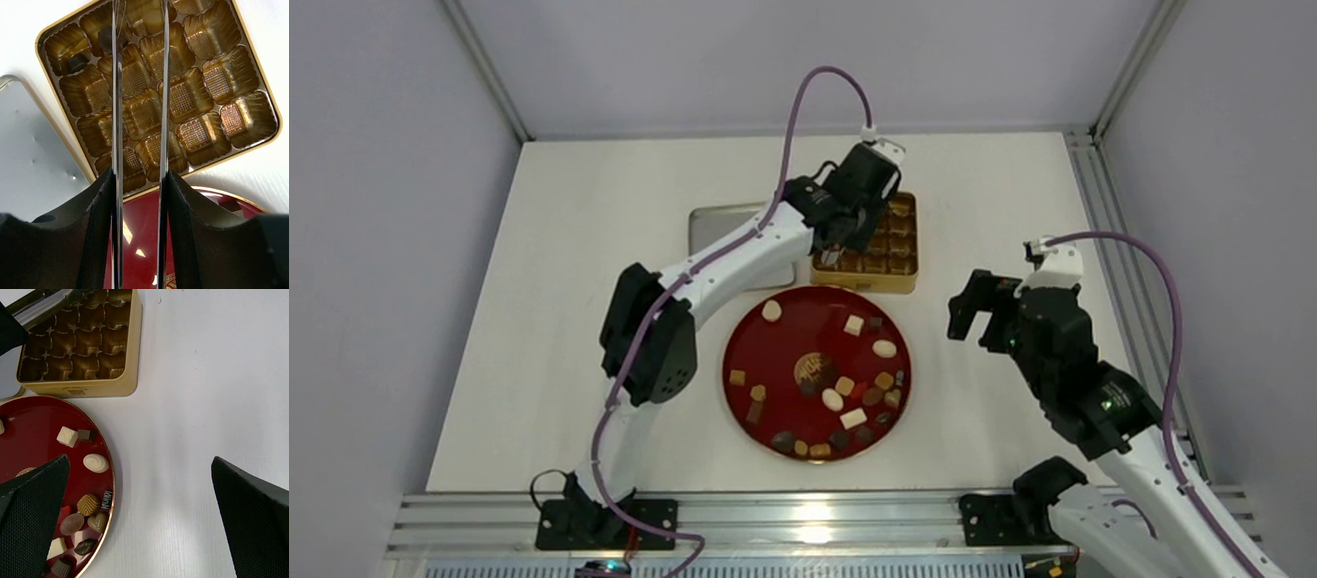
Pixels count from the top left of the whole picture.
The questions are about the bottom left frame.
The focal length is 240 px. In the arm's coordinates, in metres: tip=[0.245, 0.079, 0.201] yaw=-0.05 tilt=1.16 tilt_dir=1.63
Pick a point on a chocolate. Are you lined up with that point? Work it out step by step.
Chocolate: at (95, 462)
Spot straight below the gripper: (175, 482)
Error right in the picture ~ -0.112 m
Error up in the picture ~ 0.027 m
Picture right, in the arm's axes = (cos(yaw), sin(yaw)) = (cos(-0.05), sin(-0.05)) = (0.999, -0.050)
Picture up, in the arm's axes = (-sin(yaw), cos(yaw)) = (0.050, 0.999)
Move = error right * picture right + error up * picture up = -0.112 * (0.999, -0.050) + 0.027 * (0.050, 0.999) = (-0.111, 0.033) m
New position = tip + move = (0.245, 0.079) + (-0.111, 0.033) = (0.134, 0.112) m
Distance to move = sqrt((-0.111)**2 + 0.033**2) = 0.116 m
Lined up (within 0.02 m)? 0.116 >= 0.02, so no
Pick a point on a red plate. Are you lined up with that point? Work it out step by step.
Red plate: at (23, 440)
Spot straight below the gripper: (175, 482)
Error right in the picture ~ -0.252 m
Error up in the picture ~ 0.071 m
Picture right, in the arm's axes = (cos(yaw), sin(yaw)) = (cos(-0.05), sin(-0.05)) = (0.999, -0.050)
Picture up, in the arm's axes = (-sin(yaw), cos(yaw)) = (0.050, 0.999)
Move = error right * picture right + error up * picture up = -0.252 * (0.999, -0.050) + 0.071 * (0.050, 0.999) = (-0.248, 0.084) m
New position = tip + move = (0.245, 0.079) + (-0.248, 0.084) = (-0.003, 0.163) m
Distance to move = sqrt((-0.248)**2 + 0.084**2) = 0.262 m
Lined up (within 0.02 m)? 0.262 >= 0.02, so no
